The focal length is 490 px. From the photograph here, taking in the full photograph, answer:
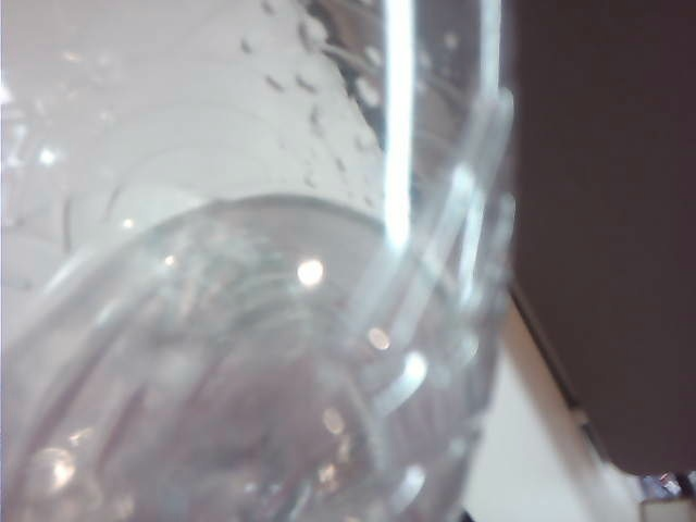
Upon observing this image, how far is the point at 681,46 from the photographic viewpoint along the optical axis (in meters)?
0.424

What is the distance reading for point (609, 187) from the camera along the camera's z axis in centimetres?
50.1

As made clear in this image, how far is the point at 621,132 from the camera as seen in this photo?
475mm

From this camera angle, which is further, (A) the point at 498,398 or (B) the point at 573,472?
(B) the point at 573,472

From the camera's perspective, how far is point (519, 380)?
55.2 centimetres

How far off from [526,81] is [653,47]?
10.9cm

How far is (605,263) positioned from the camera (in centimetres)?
53.5

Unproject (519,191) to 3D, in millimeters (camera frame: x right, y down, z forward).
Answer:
(182, -75, 547)

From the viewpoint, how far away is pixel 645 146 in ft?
1.542

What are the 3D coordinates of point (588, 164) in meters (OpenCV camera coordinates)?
(0.237, -0.095, 0.501)

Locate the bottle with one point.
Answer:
(250, 326)

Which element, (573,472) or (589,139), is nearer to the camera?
(589,139)

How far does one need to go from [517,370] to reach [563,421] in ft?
0.423

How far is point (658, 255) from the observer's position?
1.645ft

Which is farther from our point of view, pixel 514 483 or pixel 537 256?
pixel 537 256

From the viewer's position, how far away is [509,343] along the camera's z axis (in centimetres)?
56.8

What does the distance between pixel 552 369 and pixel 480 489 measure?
0.295 metres

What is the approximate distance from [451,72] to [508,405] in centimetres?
44.6
